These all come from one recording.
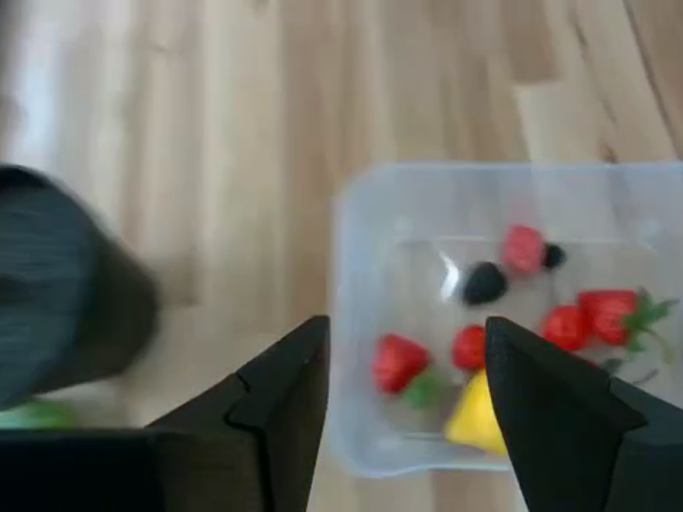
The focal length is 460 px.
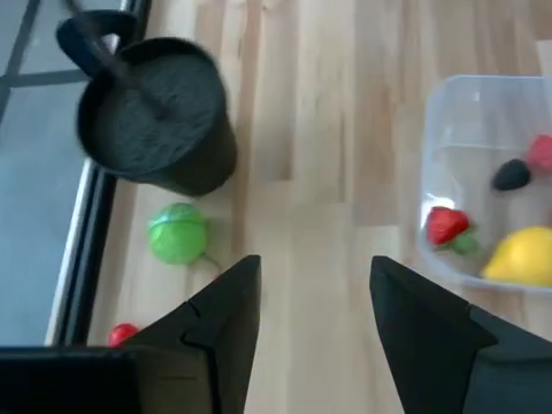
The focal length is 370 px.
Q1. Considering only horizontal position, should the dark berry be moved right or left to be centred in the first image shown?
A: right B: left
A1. B

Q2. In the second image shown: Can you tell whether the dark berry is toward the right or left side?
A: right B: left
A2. A

